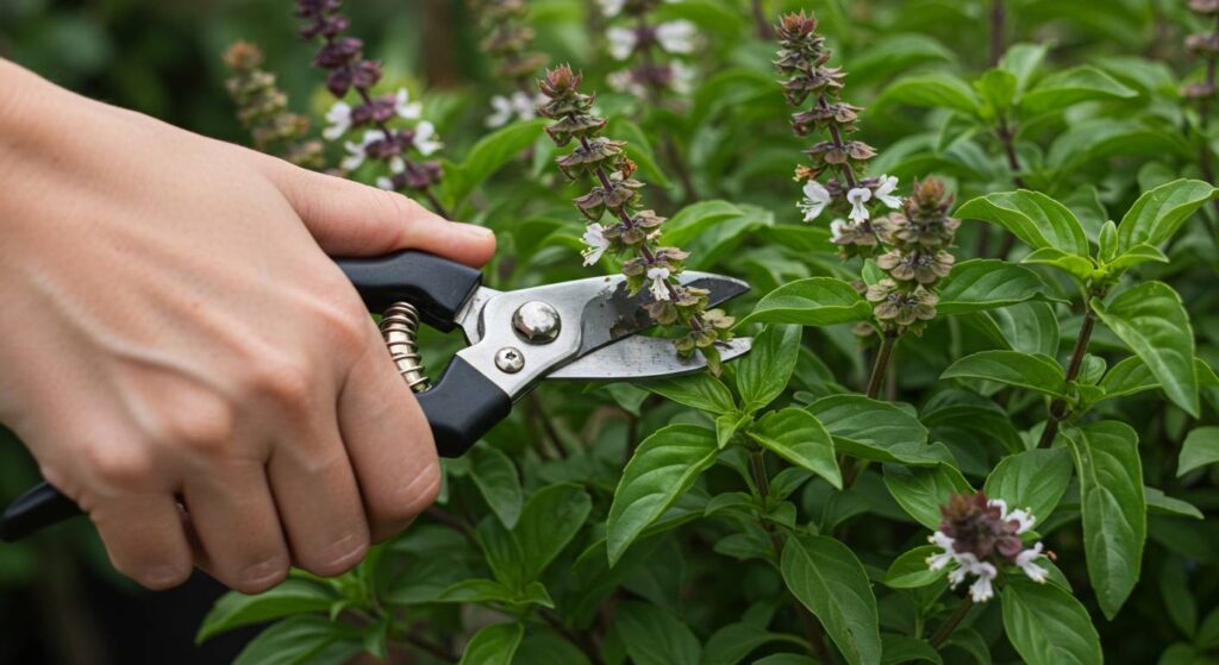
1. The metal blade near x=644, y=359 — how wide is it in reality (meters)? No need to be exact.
Approx. 0.01 metres
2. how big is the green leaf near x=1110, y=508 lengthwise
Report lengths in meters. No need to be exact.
Approx. 0.05 metres
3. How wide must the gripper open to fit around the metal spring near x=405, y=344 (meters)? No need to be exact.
Approx. 0.01 metres
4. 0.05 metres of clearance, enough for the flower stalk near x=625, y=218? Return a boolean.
True
